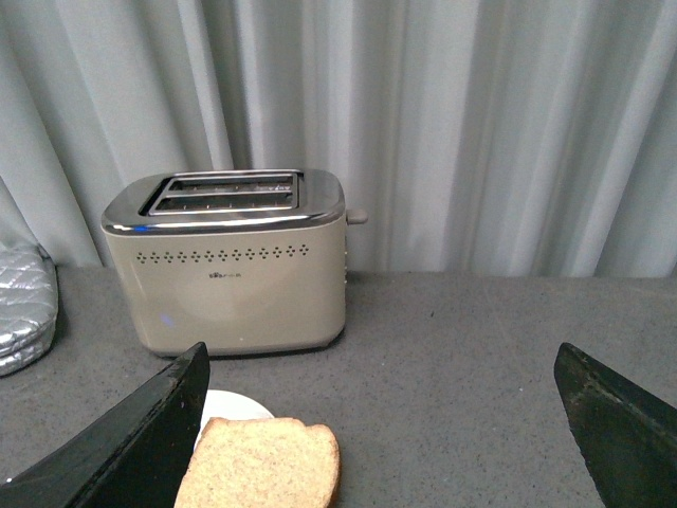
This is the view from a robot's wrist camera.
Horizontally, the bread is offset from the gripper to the left.
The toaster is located three hundred forty-four millimetres from the end effector's fingertips.
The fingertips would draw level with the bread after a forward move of one hundred forty-four millimetres.
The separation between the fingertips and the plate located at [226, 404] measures three hundred seventy-four millimetres.
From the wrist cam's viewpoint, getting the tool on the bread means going down.
